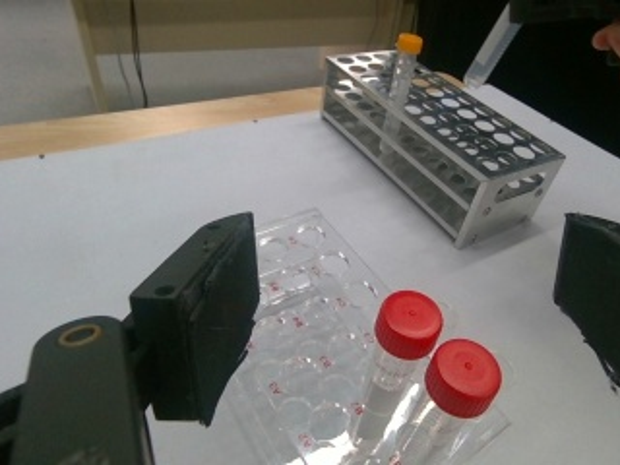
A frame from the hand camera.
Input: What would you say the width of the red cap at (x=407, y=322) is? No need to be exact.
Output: Maybe 2 centimetres.
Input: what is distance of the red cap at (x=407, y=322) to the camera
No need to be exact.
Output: 13 centimetres from the camera.
